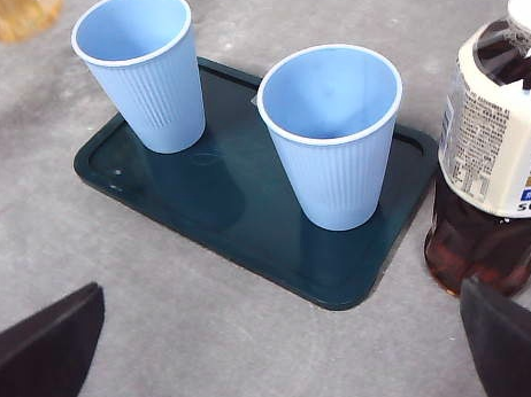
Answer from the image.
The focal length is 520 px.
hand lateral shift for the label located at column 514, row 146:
93 millimeters right
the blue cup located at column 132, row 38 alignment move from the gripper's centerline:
114 millimeters left and 25 millimeters up
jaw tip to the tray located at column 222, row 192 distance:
272 millimeters
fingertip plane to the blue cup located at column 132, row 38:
303 millimeters
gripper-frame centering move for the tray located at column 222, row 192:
45 millimeters left and 82 millimeters down
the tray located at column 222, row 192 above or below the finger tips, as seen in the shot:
above
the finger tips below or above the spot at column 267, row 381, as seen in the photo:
above
